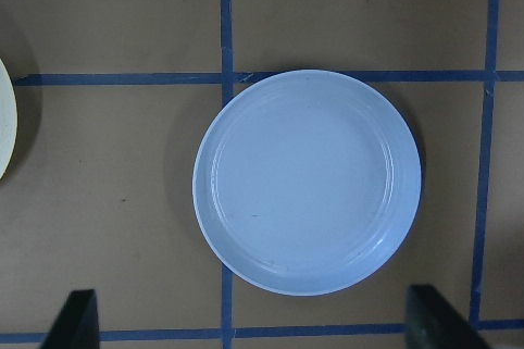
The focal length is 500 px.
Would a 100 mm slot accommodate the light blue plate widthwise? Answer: No
